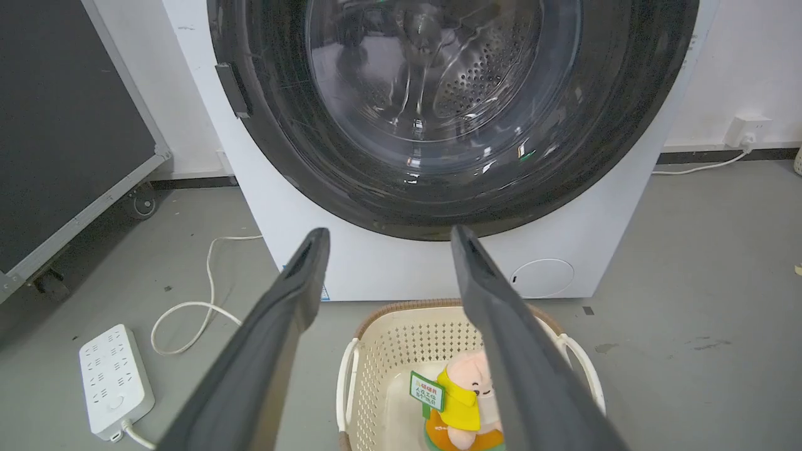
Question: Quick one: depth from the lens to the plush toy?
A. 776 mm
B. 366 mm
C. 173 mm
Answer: B

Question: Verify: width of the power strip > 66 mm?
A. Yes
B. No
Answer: A

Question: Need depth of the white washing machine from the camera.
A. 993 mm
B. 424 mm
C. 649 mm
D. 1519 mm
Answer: B

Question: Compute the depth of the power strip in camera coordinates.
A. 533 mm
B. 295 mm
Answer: A

